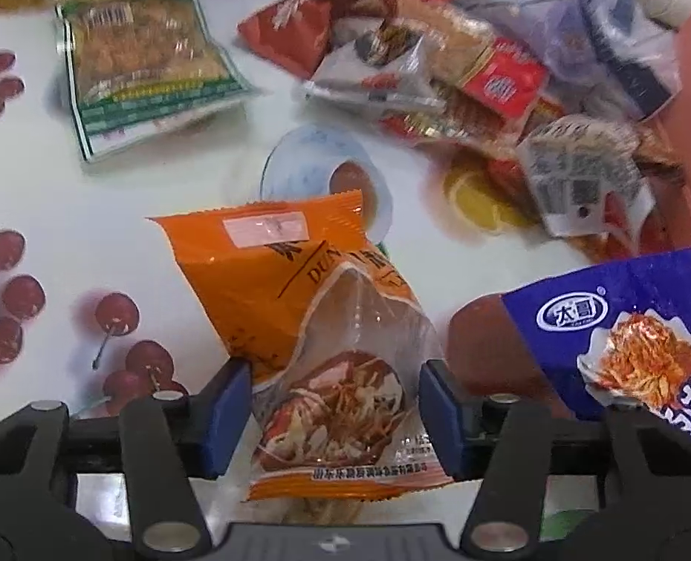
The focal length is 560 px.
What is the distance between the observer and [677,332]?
0.201 meters

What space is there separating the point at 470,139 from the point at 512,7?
0.524ft

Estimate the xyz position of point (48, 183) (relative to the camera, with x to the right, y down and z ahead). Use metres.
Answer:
(-0.137, -0.043, 0.228)

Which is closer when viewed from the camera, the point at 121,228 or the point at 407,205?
the point at 121,228

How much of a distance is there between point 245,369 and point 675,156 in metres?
0.335

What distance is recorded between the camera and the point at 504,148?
0.319 m

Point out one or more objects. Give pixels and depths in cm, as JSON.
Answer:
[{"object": "orange snack packet", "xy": [309, 341], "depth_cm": 14.4}]

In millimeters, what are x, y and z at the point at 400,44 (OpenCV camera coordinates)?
(33, -140, 309)

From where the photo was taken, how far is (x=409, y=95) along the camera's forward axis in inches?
11.73

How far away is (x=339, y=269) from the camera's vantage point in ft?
0.479

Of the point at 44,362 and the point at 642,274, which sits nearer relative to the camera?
the point at 44,362

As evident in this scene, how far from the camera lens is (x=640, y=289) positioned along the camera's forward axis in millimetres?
210

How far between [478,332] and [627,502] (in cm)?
19.3

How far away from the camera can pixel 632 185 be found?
280 mm

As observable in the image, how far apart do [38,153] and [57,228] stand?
0.159ft

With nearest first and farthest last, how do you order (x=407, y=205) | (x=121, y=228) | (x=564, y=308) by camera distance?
(x=564, y=308)
(x=121, y=228)
(x=407, y=205)

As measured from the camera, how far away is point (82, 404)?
0.592ft

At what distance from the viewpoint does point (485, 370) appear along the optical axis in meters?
0.242
